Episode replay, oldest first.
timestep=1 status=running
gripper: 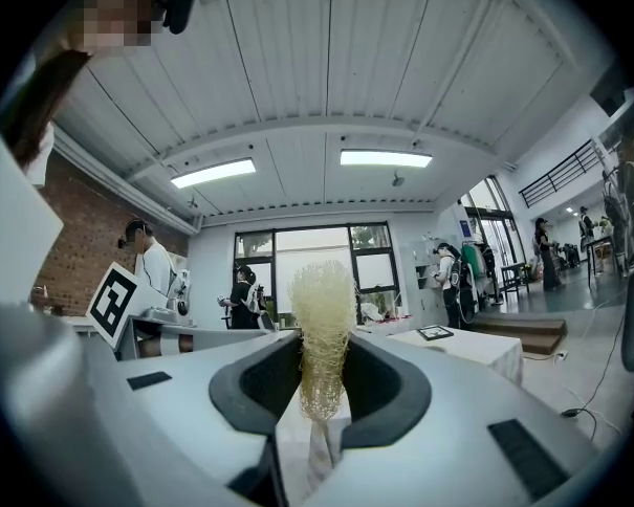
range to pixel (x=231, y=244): 3.11 m
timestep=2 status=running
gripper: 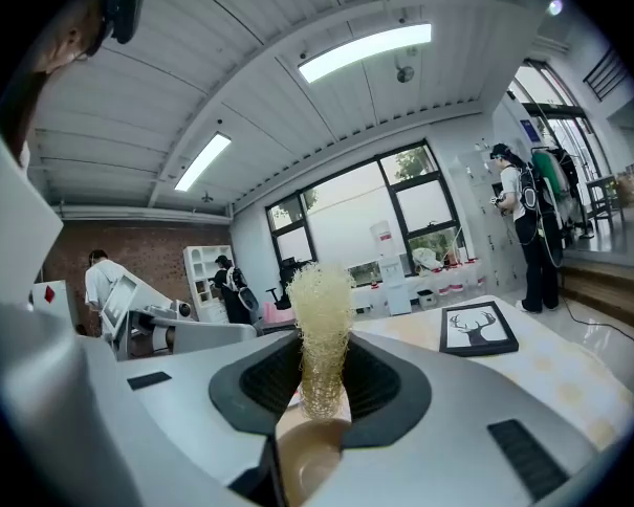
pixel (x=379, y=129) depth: 2.03 m
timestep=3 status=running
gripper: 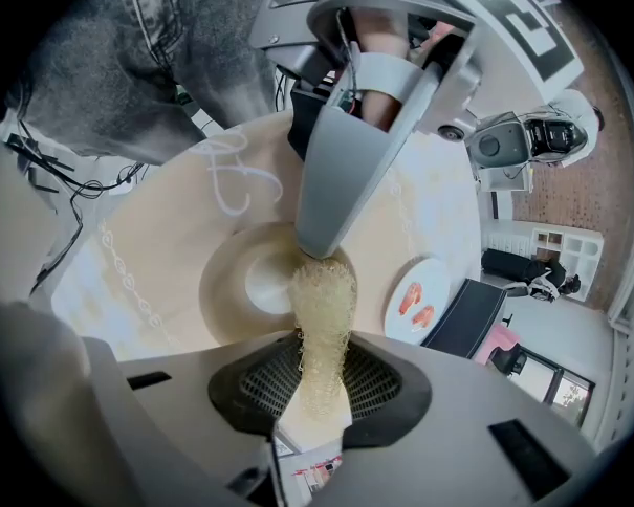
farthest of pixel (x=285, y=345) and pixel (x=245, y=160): pixel (x=245, y=160)
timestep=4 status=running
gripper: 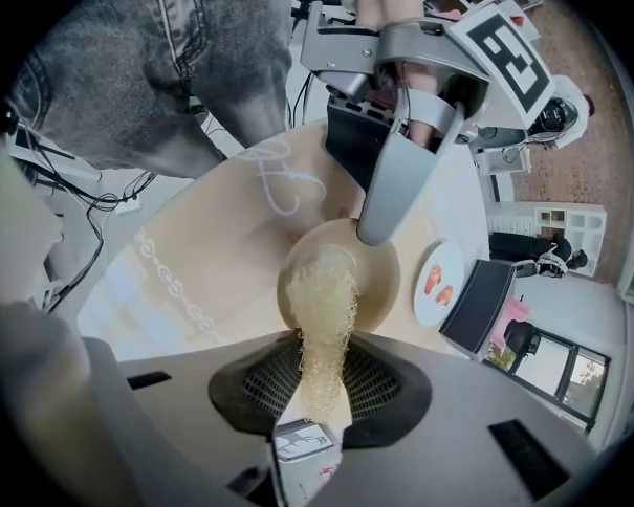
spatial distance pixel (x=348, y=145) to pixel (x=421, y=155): 0.08 m
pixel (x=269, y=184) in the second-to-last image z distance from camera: 0.14 m
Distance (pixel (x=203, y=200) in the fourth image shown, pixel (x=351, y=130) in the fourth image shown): 0.16 m
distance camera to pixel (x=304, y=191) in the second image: 3.07 m
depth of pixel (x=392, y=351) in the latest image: 0.07 m
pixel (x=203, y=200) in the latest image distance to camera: 0.14 m
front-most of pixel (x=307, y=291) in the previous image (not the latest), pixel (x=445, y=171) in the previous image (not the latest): pixel (x=307, y=291) in the previous image (not the latest)
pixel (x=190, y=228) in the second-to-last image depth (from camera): 0.13 m
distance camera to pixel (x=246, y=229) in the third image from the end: 3.45 m
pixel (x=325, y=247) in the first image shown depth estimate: 3.35 m
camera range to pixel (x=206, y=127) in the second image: 1.37 m
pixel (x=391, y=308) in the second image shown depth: 2.00 m
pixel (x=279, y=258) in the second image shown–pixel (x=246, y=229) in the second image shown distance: 1.03 m
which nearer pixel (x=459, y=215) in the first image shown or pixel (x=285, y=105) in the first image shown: pixel (x=285, y=105) in the first image shown
